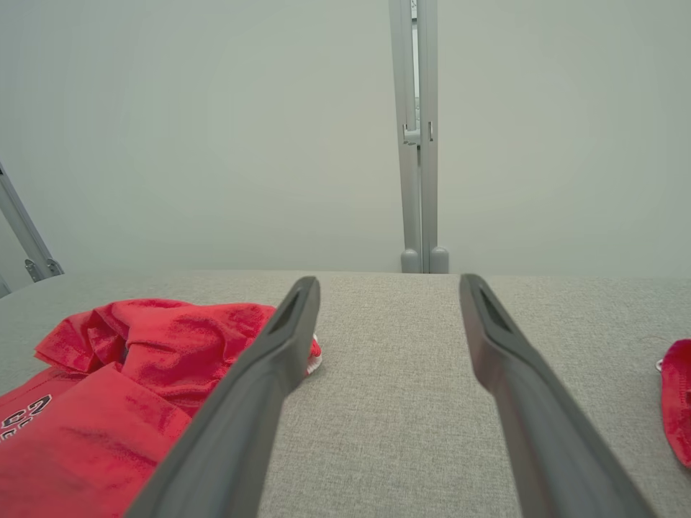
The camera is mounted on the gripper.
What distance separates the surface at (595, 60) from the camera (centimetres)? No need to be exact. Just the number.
52

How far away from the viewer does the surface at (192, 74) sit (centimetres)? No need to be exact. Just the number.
68

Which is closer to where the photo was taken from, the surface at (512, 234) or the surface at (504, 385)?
surface at (504, 385)

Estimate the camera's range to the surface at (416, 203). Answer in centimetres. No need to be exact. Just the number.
69

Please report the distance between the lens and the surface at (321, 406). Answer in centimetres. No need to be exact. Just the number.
26

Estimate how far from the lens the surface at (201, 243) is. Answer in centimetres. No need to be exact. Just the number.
84

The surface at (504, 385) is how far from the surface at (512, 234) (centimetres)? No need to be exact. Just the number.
67

